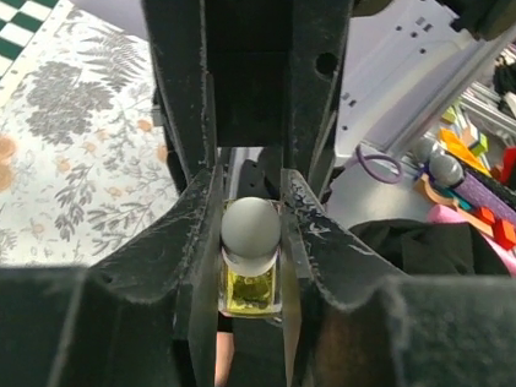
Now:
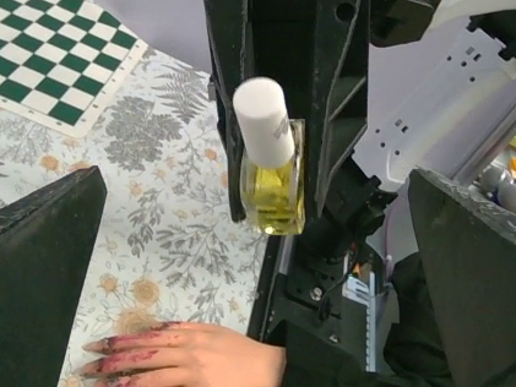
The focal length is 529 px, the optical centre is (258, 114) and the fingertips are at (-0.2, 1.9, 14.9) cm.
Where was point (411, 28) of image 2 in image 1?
[376, 0]
